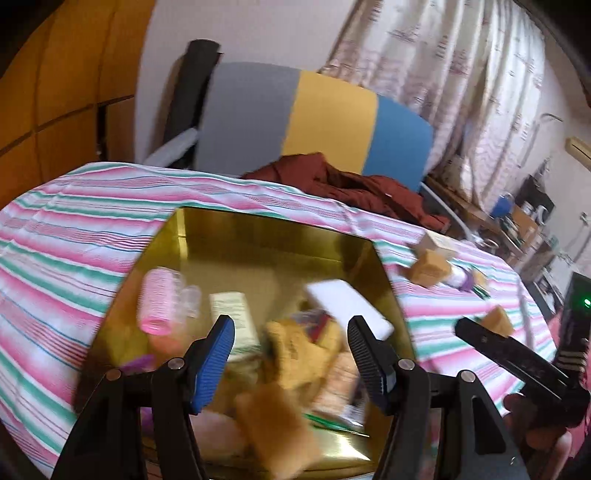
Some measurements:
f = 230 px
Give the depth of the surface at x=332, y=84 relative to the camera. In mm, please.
Approx. 766 millimeters

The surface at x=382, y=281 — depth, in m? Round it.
Approx. 0.26 meters

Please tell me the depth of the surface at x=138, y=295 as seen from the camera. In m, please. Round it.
Approx. 0.19 meters

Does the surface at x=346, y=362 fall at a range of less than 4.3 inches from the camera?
No

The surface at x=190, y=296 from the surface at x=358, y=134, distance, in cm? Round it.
Approx. 98 centimeters

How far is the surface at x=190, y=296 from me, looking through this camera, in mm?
Approx. 204 millimeters

